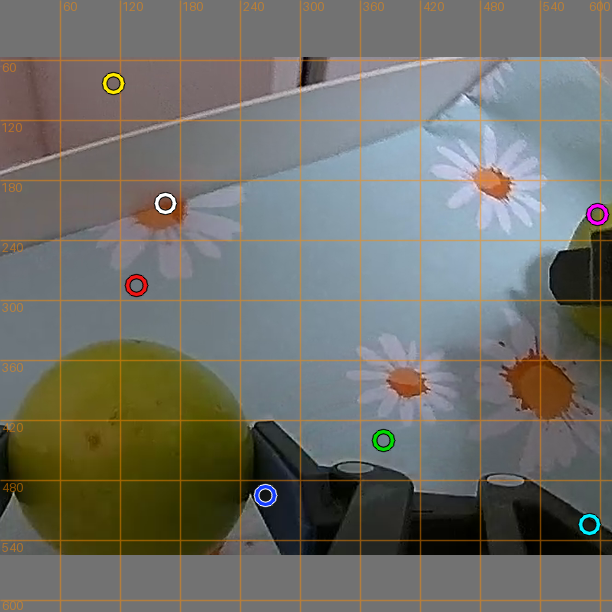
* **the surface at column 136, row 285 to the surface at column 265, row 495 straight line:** 13.0 centimeters.
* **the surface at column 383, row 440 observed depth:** 21.7 centimeters.
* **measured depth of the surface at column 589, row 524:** 9.0 centimeters.
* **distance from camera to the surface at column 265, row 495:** 13.0 centimeters.
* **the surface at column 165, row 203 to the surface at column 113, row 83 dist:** 44.1 centimeters.
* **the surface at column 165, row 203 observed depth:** 26.5 centimeters.
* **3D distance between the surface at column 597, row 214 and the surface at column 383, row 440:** 11.6 centimeters.
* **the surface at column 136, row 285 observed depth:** 24.0 centimeters.
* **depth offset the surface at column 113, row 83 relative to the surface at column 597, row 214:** 40.3 centimeters.
